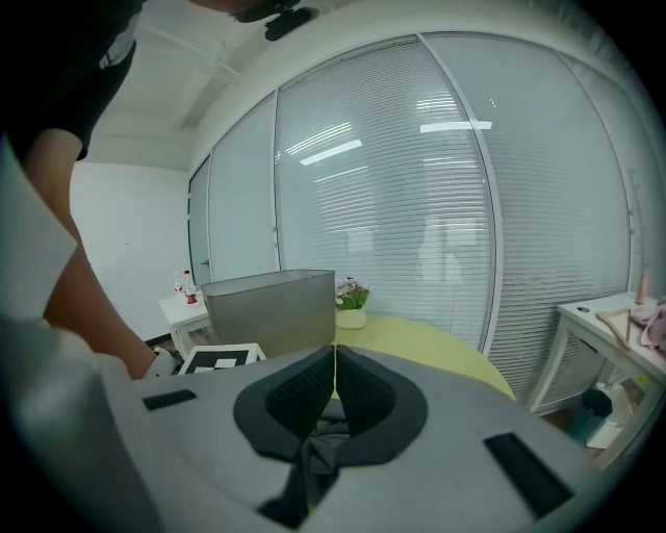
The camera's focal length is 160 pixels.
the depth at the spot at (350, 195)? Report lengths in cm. Around 69.6 centimetres.
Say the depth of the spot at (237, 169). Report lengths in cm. Around 105.3 centimetres.
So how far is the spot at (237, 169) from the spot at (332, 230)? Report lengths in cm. Around 104.7 centimetres.
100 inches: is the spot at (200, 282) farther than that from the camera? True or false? False.
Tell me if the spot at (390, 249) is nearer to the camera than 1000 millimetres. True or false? True.
